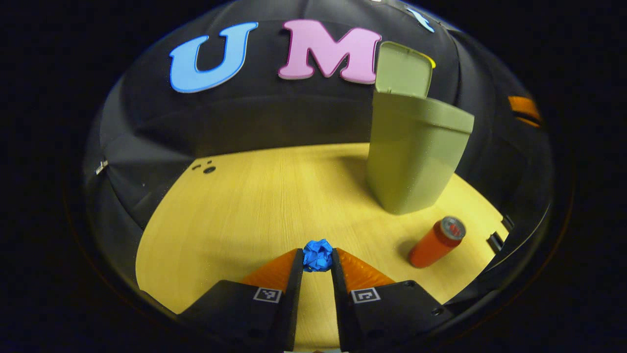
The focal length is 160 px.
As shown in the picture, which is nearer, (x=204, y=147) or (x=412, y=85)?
(x=412, y=85)

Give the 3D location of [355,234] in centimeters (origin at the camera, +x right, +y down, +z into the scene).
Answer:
(8.0, 12.0, 28.5)

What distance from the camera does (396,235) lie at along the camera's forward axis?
275 millimetres

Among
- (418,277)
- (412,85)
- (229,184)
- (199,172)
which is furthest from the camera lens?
(199,172)

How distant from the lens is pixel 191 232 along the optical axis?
254 mm

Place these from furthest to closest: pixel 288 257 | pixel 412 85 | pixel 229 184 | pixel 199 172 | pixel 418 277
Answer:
pixel 199 172 → pixel 229 184 → pixel 412 85 → pixel 418 277 → pixel 288 257

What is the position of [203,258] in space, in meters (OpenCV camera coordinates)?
(-0.218, 0.171, 0.210)

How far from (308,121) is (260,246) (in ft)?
1.56

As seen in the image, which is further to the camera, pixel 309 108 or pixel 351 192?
pixel 309 108

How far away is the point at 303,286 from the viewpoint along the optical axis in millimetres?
189

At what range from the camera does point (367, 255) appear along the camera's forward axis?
240mm

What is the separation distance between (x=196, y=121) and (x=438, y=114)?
670mm

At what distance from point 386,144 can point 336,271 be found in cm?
30.1

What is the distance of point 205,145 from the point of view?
50.3 cm

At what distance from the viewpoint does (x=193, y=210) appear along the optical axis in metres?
0.31

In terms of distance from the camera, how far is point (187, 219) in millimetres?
283

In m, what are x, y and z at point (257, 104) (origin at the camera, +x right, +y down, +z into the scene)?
(-0.189, -0.282, 0.431)

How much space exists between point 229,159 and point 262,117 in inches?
9.22

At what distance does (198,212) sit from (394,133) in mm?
495

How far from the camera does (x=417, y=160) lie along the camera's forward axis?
232 mm

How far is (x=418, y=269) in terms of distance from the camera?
19.6cm

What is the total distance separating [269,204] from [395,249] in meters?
0.30

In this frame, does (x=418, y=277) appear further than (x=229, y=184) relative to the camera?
No
